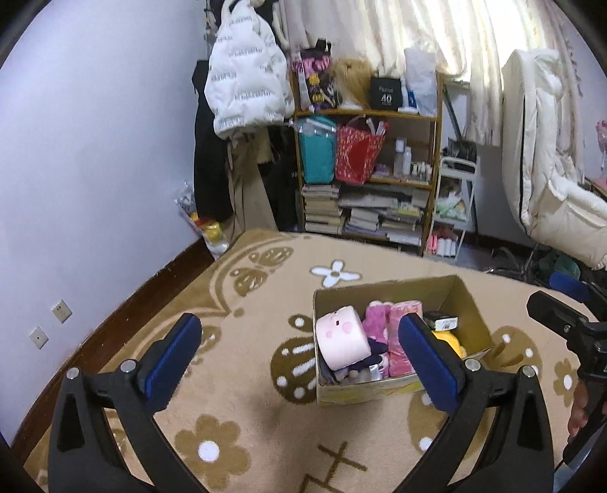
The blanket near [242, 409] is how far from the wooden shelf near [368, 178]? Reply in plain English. I get 1.019 metres.
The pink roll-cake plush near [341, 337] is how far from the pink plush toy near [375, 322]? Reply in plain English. I get 0.084 metres.
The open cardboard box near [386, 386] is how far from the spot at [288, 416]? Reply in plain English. I get 0.150 metres.
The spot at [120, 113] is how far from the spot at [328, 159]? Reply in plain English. I get 1.047 metres.
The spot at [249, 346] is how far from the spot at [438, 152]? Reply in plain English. I get 1.035 metres.
